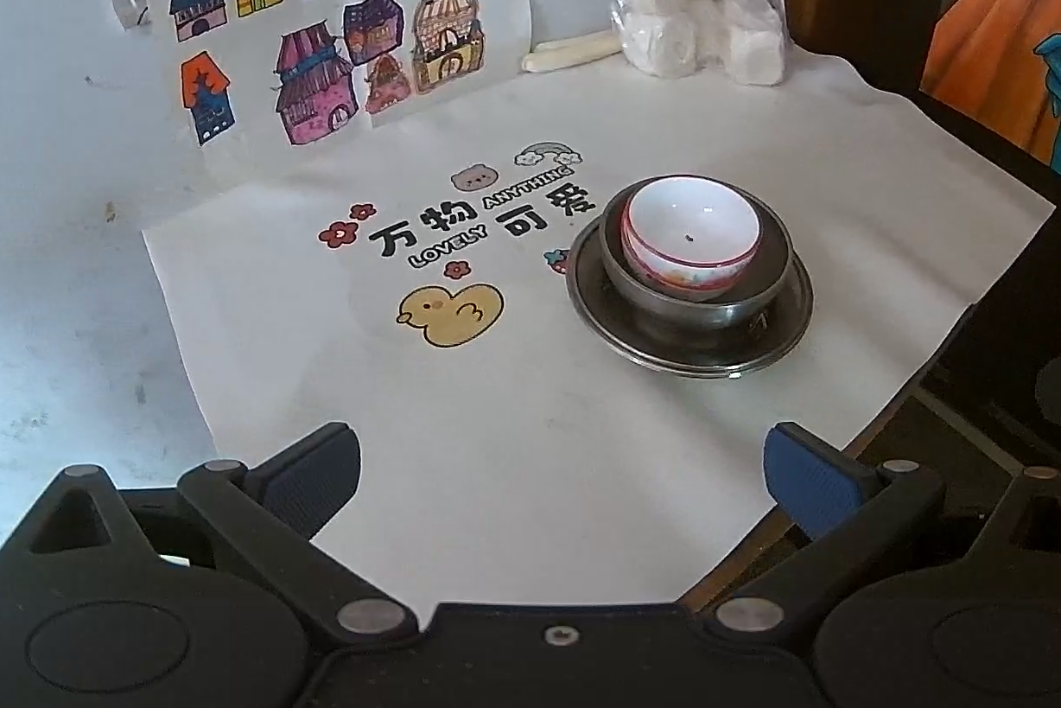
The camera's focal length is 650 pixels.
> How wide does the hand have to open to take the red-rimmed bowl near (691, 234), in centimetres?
9.0 centimetres
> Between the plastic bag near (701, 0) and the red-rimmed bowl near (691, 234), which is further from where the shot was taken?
the plastic bag
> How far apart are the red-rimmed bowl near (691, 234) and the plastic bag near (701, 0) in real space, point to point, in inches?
14.8 inches
